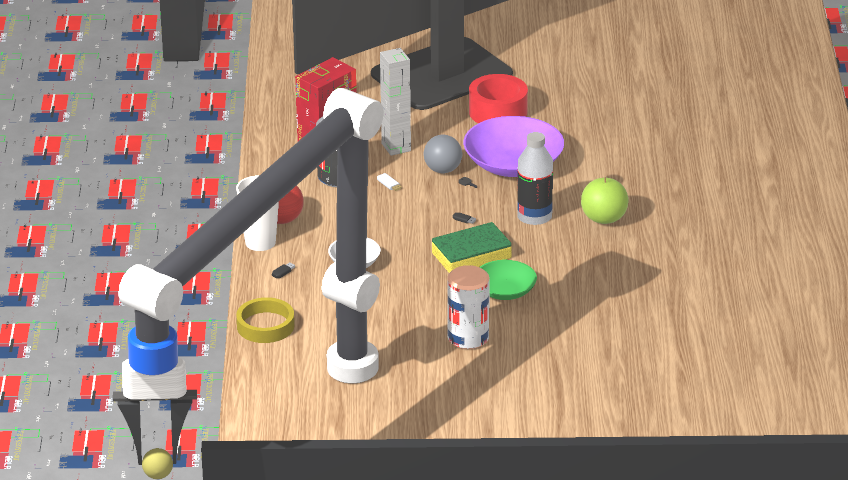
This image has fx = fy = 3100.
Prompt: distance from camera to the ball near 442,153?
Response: 5.30 meters.

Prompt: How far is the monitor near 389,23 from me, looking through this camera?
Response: 5.48 meters.

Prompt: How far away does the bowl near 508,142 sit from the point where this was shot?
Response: 5.41 meters.

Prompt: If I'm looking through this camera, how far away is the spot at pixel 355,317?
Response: 4.79 meters.

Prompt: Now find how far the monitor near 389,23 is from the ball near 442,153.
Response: 0.31 meters.

